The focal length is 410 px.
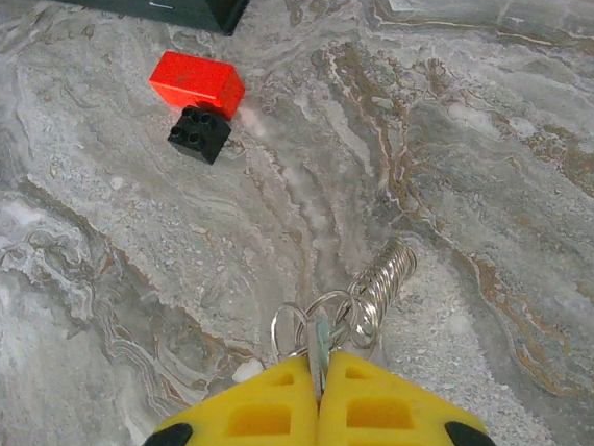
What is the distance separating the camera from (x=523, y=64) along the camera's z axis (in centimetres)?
27.3

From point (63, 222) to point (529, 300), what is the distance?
0.327m

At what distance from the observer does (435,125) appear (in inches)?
10.74

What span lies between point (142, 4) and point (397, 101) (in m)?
0.232

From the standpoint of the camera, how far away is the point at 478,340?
22.5 centimetres

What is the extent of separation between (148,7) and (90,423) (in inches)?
12.61

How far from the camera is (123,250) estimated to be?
0.970 feet

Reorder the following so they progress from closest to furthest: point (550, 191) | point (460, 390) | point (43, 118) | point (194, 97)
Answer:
point (460, 390), point (550, 191), point (194, 97), point (43, 118)

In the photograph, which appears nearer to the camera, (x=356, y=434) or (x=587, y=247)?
(x=356, y=434)

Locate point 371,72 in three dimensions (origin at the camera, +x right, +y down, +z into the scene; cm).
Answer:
(5.5, -11.1, 29.8)

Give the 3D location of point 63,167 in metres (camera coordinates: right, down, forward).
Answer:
(-0.188, -0.045, 0.333)

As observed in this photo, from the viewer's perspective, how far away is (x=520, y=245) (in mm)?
236

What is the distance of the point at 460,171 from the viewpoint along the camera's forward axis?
259 mm

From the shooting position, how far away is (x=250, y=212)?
0.928 ft

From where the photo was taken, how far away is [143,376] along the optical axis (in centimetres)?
26.3

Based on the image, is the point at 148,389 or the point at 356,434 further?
the point at 148,389

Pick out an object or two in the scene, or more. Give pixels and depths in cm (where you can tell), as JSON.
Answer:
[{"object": "thin flat pale key", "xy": [319, 339]}, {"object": "keyring", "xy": [390, 271]}, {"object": "red block", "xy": [197, 81], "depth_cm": 29.1}, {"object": "small black block", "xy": [199, 133], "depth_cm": 28.7}]

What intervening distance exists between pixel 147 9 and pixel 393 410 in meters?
0.381
